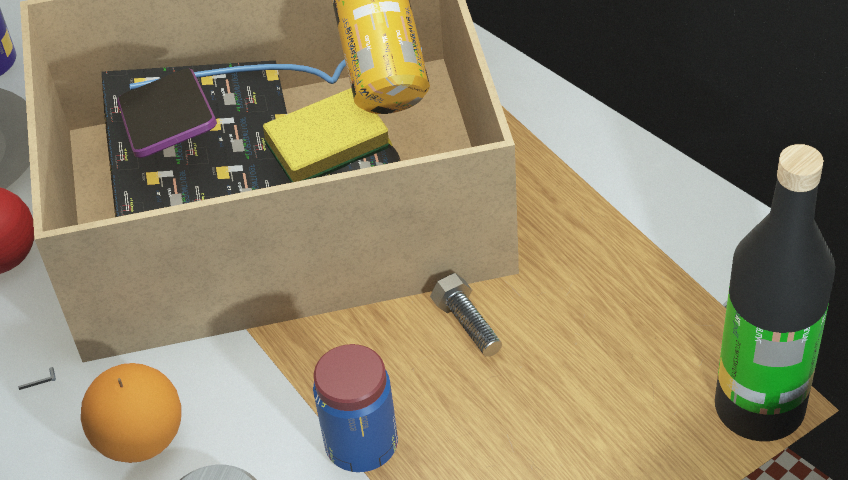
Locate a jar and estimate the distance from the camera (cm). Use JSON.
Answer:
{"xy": [355, 408], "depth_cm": 124.9}

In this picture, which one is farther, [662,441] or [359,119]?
[359,119]

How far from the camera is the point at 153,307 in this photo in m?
1.379

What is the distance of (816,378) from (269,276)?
1.000 metres

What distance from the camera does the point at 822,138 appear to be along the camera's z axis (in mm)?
1823

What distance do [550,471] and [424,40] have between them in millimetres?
505

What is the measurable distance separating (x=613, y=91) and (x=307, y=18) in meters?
0.633

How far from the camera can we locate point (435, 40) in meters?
1.613

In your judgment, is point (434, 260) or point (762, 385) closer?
point (762, 385)

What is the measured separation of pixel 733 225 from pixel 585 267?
0.479 feet

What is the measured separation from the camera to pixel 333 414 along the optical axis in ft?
4.126

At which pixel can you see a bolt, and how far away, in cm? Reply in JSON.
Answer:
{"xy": [465, 312], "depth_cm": 139.3}

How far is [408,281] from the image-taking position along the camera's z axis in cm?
142.4

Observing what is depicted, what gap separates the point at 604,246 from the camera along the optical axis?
1463mm

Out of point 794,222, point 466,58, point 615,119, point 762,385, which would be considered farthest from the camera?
point 615,119

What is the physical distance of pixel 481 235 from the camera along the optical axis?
1.397 m

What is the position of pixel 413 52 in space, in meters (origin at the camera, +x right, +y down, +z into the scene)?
(-0.009, -0.164, 1.392)

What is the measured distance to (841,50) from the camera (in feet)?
5.627

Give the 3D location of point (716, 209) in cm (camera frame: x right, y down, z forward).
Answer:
(27.3, -2.8, 148.4)
